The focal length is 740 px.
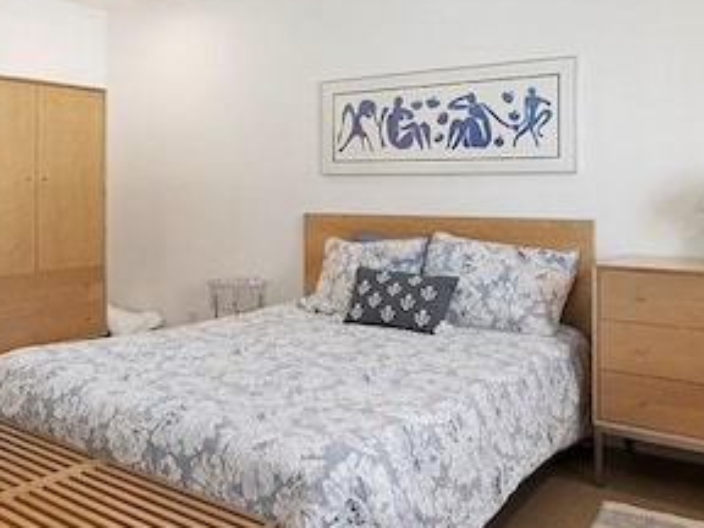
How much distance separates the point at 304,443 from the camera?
6.13 ft

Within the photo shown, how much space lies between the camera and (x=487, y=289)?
3365 mm

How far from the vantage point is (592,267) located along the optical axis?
335 cm

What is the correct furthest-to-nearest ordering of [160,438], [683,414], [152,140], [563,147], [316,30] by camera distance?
1. [152,140]
2. [316,30]
3. [563,147]
4. [683,414]
5. [160,438]

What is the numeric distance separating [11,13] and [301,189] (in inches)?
89.3

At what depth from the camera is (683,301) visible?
2.97m

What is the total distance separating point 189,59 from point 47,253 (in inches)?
62.6

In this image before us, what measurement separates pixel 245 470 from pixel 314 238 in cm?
246

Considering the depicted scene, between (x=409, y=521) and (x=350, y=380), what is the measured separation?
0.60m

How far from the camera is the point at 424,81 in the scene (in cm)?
388

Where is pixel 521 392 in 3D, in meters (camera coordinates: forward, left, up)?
(2.73, -0.57, -0.43)

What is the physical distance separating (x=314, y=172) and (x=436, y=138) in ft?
2.60

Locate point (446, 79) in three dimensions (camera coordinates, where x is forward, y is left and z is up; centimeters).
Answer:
(382, -47, 96)

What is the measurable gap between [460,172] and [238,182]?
1.49 meters

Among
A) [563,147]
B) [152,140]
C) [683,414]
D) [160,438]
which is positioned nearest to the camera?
[160,438]

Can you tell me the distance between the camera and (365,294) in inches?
134

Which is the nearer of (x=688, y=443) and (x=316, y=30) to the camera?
(x=688, y=443)

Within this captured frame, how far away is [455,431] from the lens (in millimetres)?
2270

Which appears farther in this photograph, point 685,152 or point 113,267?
point 113,267

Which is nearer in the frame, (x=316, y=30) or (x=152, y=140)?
(x=316, y=30)

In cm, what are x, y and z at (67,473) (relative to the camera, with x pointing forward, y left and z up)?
(199, 78, -56)

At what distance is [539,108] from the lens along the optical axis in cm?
360

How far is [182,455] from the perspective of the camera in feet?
6.49
